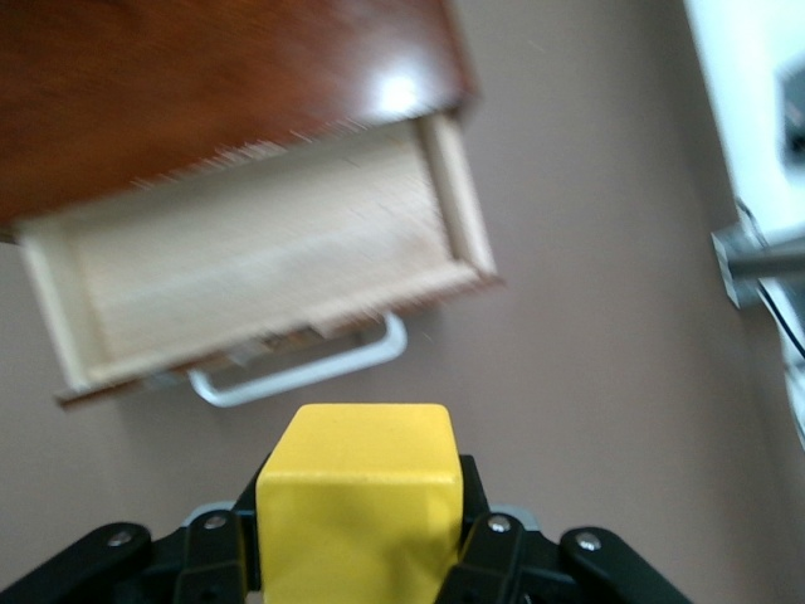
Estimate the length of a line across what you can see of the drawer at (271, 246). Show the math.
Actual size ≈ 33.1 cm
Opposite edges: (42, 310), (473, 191)
Size in the image = √((473 - 42)² + (310 - 191)²) = 447 px
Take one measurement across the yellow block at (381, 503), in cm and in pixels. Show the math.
Actual size ≈ 4.9 cm
Opposite edges: (257, 503), (462, 503)
Size in the image = 462 - 257 = 205 px
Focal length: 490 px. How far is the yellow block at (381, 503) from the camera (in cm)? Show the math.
Distance = focal length · actual size / size in the image = 490 · 4.9 / 205 = 11.7 cm
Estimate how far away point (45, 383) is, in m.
0.507
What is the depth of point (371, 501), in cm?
11.4
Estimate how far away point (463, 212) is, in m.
0.396
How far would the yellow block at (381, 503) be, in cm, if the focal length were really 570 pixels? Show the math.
Distance = focal length · actual size / size in the image = 570 · 4.9 / 205 = 13.6 cm
